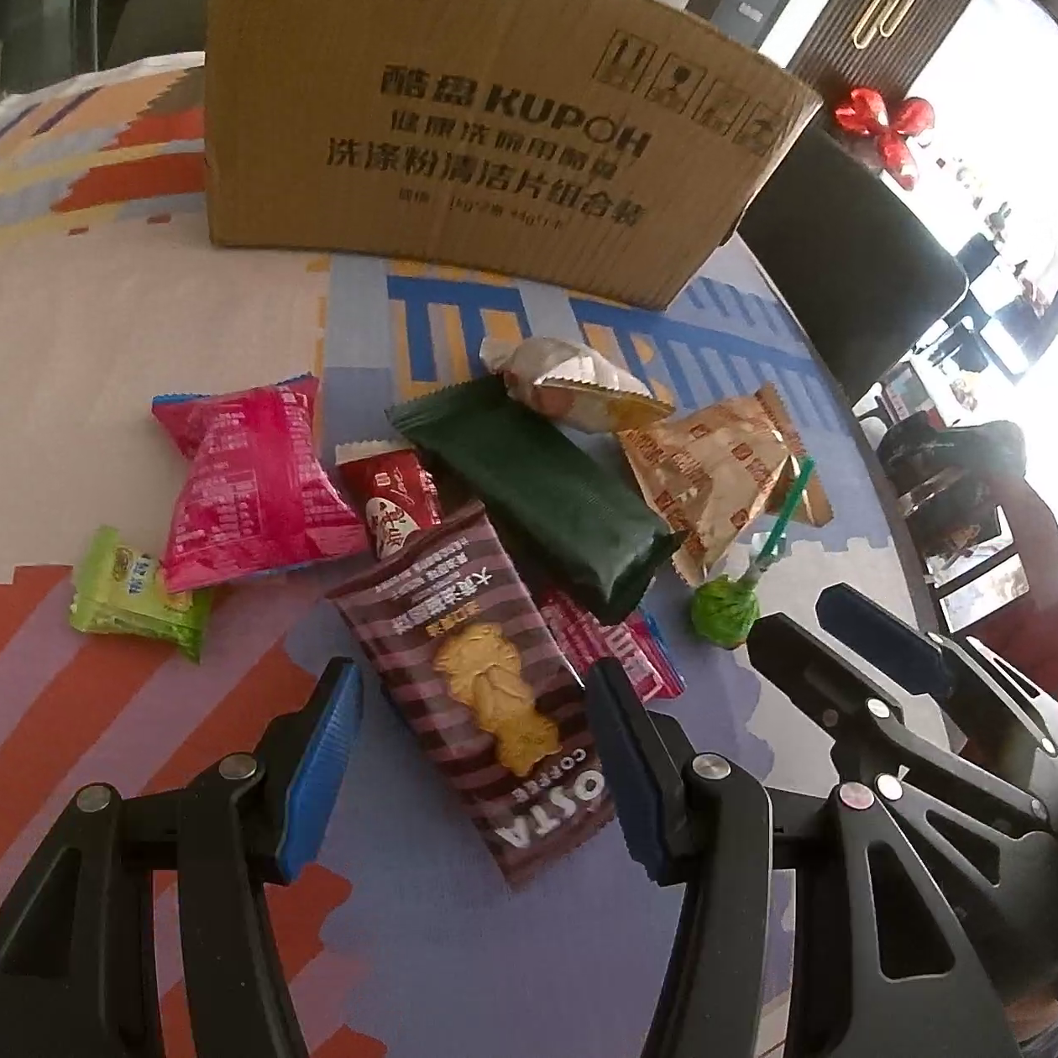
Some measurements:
If the gripper fingers can only open to 5 cm, is the striped brown Costa coffee packet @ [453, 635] narrow enough to fit between them?
A) No
B) Yes
Answer:
B)
On screen, is the striped brown Costa coffee packet positioned down or up compared with the brown cardboard box @ [547, 123]?
A) down
B) up
Answer:
A)
